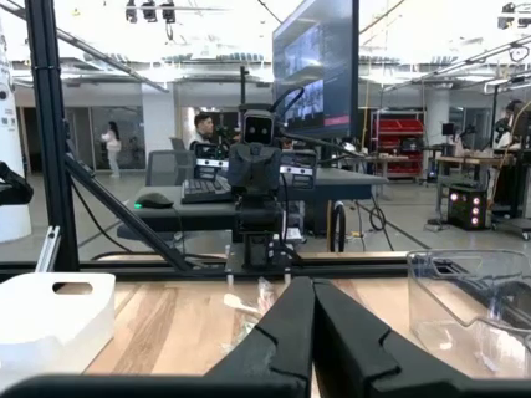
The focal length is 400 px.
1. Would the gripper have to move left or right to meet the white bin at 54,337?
Left
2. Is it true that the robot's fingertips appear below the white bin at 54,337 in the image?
No
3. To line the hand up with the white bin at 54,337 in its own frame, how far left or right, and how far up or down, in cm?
Left by 22.1 cm and down by 17.9 cm
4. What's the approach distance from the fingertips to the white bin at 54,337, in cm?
22.4 cm
